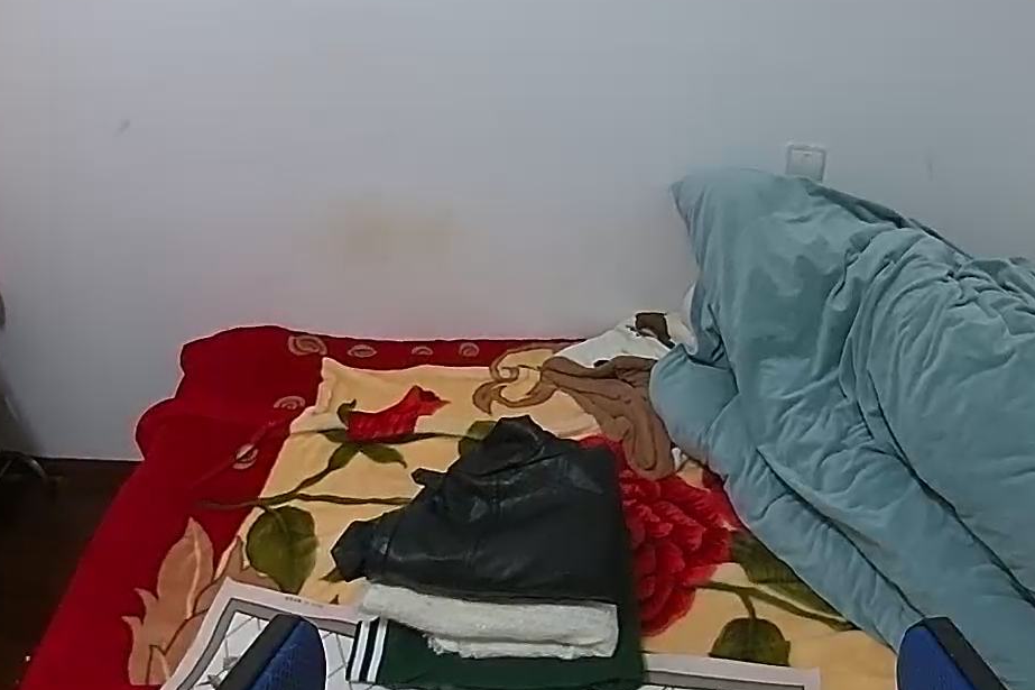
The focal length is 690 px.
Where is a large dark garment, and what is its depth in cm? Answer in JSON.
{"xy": [524, 520], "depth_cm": 85.9}
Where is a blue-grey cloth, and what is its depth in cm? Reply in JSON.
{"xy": [935, 428], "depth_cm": 95.8}
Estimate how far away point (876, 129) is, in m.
1.232
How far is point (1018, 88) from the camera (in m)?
1.132
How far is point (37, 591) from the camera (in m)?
1.535
